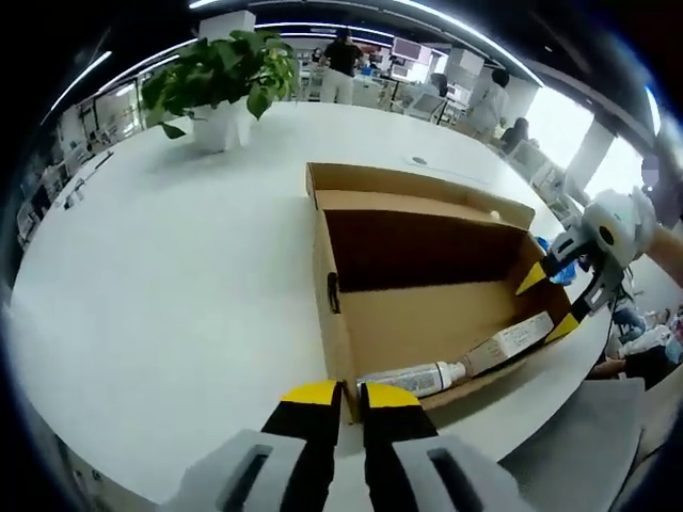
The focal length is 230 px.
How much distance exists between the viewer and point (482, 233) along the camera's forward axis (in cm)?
23.0

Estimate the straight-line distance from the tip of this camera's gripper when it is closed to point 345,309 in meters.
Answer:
0.100

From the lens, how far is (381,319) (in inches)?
8.78

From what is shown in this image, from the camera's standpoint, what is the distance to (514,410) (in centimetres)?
18.3

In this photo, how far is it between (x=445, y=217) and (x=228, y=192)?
0.317 m

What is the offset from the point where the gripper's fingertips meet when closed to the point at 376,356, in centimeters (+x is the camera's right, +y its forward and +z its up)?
(2.5, 7.4, -2.3)

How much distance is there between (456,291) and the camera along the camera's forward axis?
0.869ft

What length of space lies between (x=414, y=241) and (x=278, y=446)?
206 mm

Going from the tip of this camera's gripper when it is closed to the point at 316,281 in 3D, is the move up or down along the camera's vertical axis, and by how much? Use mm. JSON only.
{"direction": "up", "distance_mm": 47}

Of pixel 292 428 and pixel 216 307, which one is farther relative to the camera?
pixel 216 307

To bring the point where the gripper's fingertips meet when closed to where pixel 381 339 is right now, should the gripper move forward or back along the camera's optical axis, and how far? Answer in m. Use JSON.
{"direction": "forward", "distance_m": 0.086}

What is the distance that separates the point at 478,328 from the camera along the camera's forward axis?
23.8cm

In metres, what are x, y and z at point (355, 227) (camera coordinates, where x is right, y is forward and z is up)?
(0.003, 0.190, 0.043)

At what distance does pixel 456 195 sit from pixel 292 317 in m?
0.341

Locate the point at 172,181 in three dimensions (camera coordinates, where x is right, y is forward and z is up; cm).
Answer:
(-35.4, 30.5, 18.8)

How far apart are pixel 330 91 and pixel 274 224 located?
2.620m

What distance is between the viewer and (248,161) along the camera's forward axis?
36.7 centimetres

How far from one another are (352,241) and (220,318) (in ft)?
0.497

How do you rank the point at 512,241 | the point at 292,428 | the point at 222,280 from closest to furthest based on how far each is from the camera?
the point at 292,428
the point at 222,280
the point at 512,241

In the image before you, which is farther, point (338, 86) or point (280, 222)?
point (338, 86)

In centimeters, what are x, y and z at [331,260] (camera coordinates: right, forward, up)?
(-1.3, 13.6, 1.0)

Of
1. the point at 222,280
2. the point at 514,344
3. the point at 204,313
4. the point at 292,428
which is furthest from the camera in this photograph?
the point at 222,280

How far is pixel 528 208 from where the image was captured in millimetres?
249

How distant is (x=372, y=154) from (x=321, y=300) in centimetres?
42.0

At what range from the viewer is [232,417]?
0.477 ft

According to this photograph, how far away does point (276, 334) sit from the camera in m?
0.199

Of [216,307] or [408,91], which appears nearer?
[216,307]
